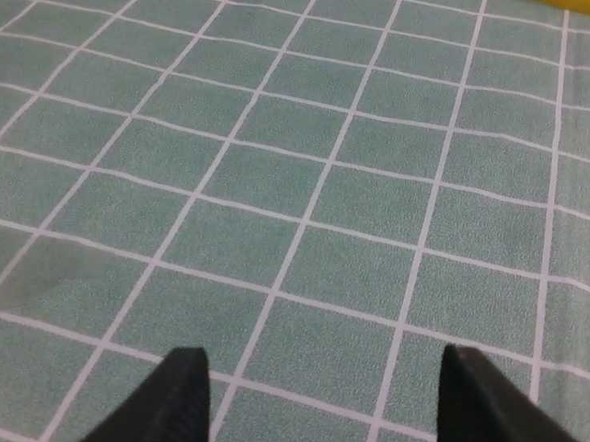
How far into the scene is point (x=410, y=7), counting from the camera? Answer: Looks like 0.424 meters.
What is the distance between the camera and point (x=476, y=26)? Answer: 0.412 meters.
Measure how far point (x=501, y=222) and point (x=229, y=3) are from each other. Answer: About 0.214 meters, straight-line.
